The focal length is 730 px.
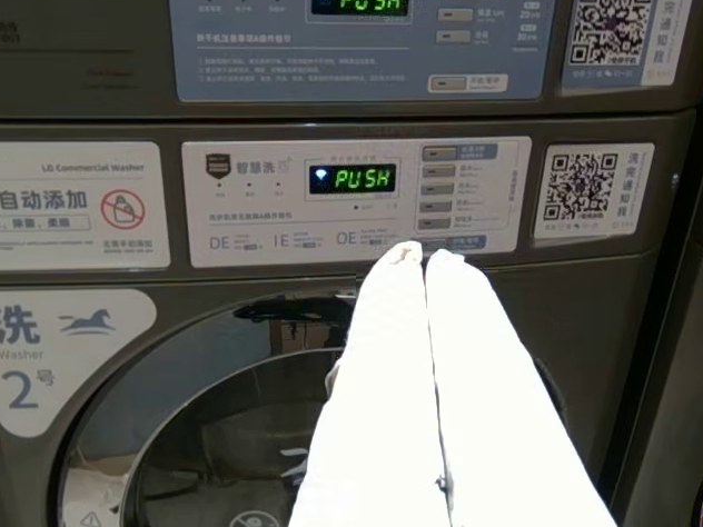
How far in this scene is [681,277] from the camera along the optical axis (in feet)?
2.41

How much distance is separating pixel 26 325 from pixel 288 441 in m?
0.27

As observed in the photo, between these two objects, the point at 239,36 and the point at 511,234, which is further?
the point at 511,234

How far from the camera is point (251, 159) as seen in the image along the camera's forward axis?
564mm

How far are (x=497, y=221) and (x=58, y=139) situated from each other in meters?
0.35

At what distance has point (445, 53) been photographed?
0.55m

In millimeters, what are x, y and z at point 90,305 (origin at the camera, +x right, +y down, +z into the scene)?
(-214, 35, 598)

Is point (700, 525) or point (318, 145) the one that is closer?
point (318, 145)

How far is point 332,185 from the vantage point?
0.58 meters

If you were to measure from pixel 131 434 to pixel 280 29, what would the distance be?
15.23 inches

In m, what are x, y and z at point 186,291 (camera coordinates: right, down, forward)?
(-0.137, 0.024, 0.605)

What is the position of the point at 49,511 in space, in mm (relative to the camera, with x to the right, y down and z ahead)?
(-296, 244, 697)

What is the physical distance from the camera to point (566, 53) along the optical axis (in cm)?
58.0

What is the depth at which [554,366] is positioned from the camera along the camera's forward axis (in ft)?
2.38

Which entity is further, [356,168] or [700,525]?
[700,525]

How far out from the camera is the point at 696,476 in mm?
804

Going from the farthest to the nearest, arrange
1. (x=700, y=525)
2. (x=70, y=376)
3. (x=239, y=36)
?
(x=700, y=525)
(x=70, y=376)
(x=239, y=36)

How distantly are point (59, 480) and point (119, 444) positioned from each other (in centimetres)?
7.2

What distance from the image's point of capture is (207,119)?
1.798 ft

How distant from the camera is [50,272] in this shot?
1.910 ft

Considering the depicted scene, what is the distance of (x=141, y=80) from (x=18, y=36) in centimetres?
8.3

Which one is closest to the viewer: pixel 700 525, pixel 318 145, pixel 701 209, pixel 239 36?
pixel 239 36
